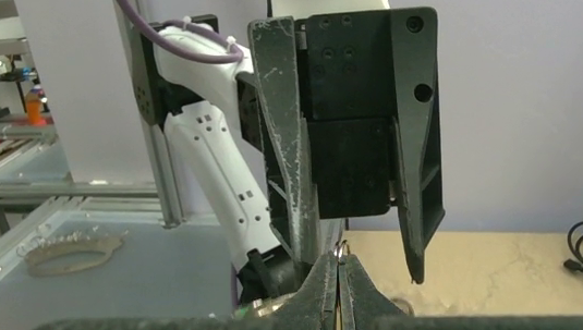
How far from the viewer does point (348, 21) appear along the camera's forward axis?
0.712ft

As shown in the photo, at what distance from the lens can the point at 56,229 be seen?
90.0 centimetres

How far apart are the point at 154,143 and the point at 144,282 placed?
22.7 centimetres

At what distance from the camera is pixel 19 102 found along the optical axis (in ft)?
5.235

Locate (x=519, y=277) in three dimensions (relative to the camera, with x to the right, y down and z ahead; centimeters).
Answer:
(33.1, 16.3, 65.4)

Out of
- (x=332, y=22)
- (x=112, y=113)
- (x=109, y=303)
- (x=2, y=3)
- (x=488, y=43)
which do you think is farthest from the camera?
(x=2, y=3)

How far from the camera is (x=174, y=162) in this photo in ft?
2.785

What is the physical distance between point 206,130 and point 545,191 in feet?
1.794

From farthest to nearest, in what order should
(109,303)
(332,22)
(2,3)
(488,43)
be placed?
1. (2,3)
2. (109,303)
3. (488,43)
4. (332,22)

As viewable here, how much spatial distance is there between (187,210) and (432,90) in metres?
0.742

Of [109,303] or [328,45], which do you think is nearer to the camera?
[328,45]

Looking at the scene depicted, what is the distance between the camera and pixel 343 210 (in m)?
0.239

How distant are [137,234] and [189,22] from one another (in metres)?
0.463

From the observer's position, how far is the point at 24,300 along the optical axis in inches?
28.66

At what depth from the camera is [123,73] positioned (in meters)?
0.896

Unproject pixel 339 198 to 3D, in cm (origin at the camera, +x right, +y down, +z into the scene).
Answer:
(2.5, 1.7, 23.7)

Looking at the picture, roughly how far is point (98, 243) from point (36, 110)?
0.862 m

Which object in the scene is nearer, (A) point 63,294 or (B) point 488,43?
(B) point 488,43

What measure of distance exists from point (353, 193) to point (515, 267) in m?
0.548

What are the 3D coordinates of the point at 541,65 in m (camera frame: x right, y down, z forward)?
(0.368, -0.146, 0.656)

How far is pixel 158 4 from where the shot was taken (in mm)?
754

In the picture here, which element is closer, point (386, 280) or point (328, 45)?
point (328, 45)

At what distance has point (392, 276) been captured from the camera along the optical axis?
2.286ft
